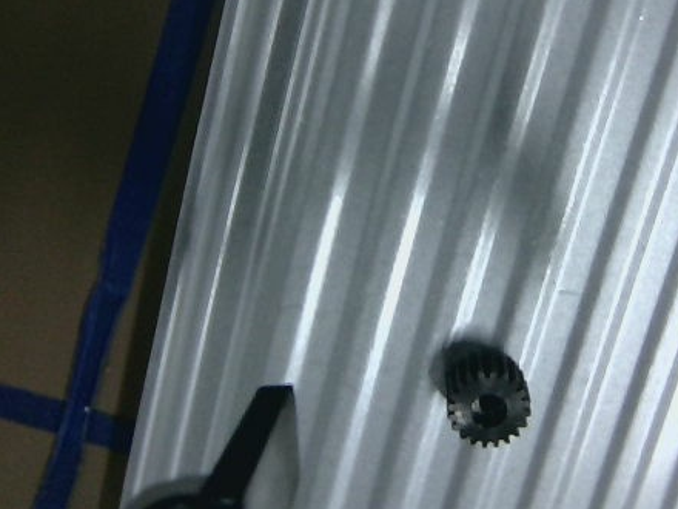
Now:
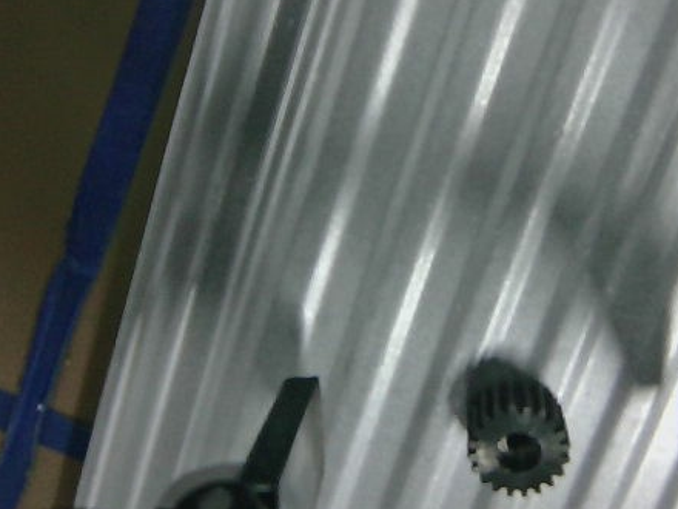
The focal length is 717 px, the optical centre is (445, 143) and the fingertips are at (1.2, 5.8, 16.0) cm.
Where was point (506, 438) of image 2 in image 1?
[478, 400]
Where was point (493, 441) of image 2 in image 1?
[468, 403]
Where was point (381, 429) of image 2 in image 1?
[375, 403]
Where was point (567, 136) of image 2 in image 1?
[510, 149]
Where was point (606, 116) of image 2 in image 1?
[539, 132]
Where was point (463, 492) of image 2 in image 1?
[446, 450]
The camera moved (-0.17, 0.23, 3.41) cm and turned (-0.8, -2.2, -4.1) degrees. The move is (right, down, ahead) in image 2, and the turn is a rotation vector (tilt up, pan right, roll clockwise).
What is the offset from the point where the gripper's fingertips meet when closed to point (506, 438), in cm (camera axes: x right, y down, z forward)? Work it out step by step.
In image 1: (478, 400)
Lens distortion: small
Without the rotation = (478, 400) rotated by (0.8, 2.2, 4.1) degrees = (487, 392)
Parallax in y = 392 − 438 = -46 px
Pixels from centre = 392 − 143 = 249 px
Depth = (focal length × move down − pixels from centre × move ahead) ÷ parallax = (717 × 0.23 − 249 × 3.41) ÷ (-46) = (164.91 − 849.09) ÷ (-46) = -684.18 ÷ (-46) = 14.9 cm
Right of the camera = (x − centre x) × depth ÷ focal length = (506 − 445) × 14.9 ÷ 717 = 1.3 cm
Down from the camera = (y − centre y) × depth ÷ focal length = (438 − 143) × 14.9 ÷ 717 = 6.1 cm
Offset = (right, down, depth) − fingertips = (1.3, 6.1, 14.9) − (1.2, 5.8, 16.0) = (0.1, 0.3, -1.1) cm
If I closed now, would that point be between the fingertips? yes
